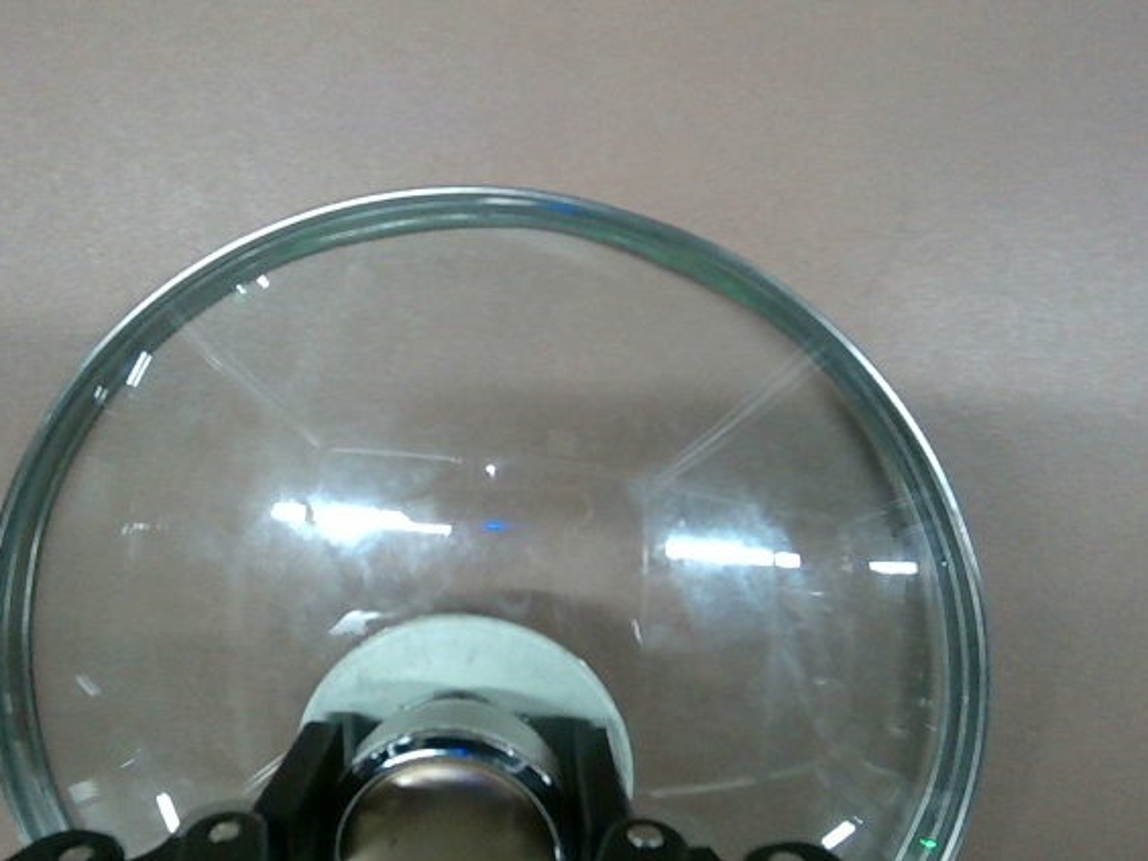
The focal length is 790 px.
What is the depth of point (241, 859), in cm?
10.7
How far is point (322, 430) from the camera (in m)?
0.181
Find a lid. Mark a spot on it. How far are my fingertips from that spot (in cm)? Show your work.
Where the fingertips would meet: at (455, 795), depth ≈ 16.4 cm
Lid: at (536, 412), depth ≈ 17.8 cm
Ahead = object depth - fingertip depth = 17.8 - 16.4 = 1.4 cm
Right of the fingertips ≈ 1.7 cm
Down from the fingertips ≈ -8.1 cm
Total distance = sqrt(ahead^2 + right^2 + down^2) = sqrt(1.4^2 + 1.7^2 + (-8.1)^2) = 8.4 cm
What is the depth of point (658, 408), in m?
0.178
